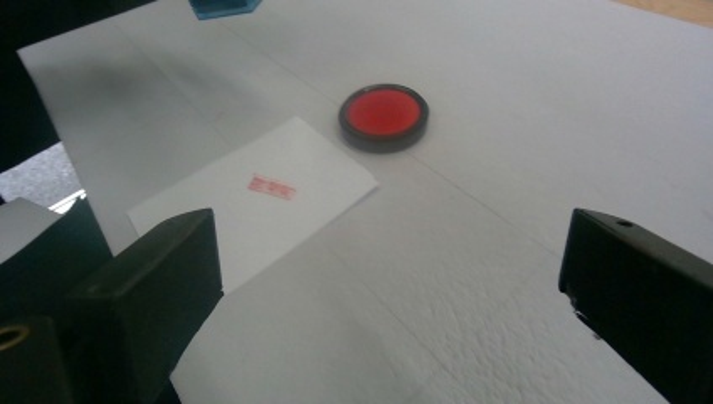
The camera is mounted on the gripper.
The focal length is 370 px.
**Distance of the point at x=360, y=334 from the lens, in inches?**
Maybe 8 inches.

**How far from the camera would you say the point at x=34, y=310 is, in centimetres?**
Depth: 23 centimetres.

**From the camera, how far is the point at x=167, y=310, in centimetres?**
Somewhere near 7 centimetres.

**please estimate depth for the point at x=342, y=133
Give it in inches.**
Its depth is about 11 inches.

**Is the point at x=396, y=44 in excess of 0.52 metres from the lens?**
No.

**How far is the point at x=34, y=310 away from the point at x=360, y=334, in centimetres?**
I get 21 centimetres.

